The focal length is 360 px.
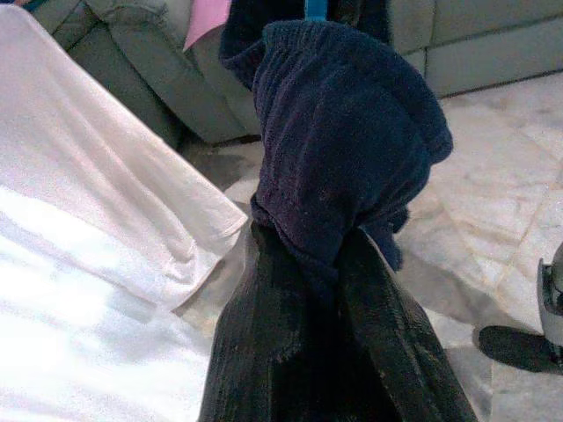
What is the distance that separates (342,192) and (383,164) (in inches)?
0.41

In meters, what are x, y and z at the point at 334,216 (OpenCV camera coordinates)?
(0.010, 0.001, 0.070)

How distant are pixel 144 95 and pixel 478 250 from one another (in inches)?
39.49

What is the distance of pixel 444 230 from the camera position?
2.781 ft

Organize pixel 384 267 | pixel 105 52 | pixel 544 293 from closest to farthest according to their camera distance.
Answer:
pixel 384 267, pixel 544 293, pixel 105 52

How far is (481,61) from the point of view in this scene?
0.955 m

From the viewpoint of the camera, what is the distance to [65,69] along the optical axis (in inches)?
23.54

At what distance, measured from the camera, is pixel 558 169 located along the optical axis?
0.859m

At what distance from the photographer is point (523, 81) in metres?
1.032

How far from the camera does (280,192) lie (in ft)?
0.249

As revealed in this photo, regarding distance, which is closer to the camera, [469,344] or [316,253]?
[316,253]

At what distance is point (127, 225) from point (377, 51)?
725 millimetres

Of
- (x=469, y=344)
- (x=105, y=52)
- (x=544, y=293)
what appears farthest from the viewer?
(x=105, y=52)

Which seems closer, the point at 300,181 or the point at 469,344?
the point at 300,181

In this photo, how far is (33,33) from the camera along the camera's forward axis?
1.850ft

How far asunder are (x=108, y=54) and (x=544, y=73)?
123.5 cm

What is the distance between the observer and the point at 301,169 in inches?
2.73

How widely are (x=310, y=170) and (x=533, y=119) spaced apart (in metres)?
1.140

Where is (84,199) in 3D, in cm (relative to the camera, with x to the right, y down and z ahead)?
(-37.1, -2.4, 64.8)

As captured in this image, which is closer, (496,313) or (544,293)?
(544,293)

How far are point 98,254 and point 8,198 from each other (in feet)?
0.451

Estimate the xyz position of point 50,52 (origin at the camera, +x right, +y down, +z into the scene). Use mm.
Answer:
(-390, -267, 580)

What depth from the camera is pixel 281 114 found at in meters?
0.078
